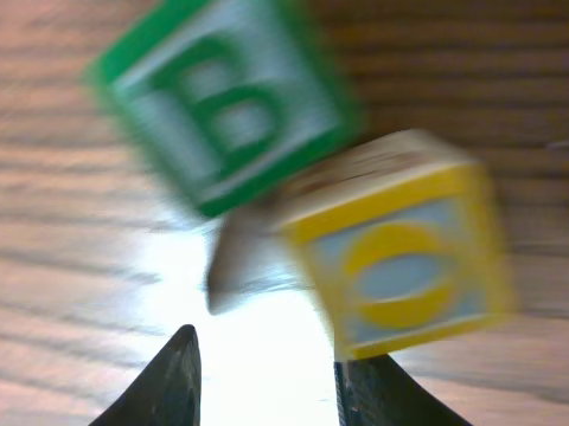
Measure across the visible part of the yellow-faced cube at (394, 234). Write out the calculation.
Physical size: about 3.9 cm
Edge pixels: (364, 145), (430, 340)
Size in the image = sqrt((430 - 364)^2 + (340 - 145)^2) = 206 px
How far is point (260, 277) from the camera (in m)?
0.101
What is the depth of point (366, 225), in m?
0.061
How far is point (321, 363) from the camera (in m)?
0.108
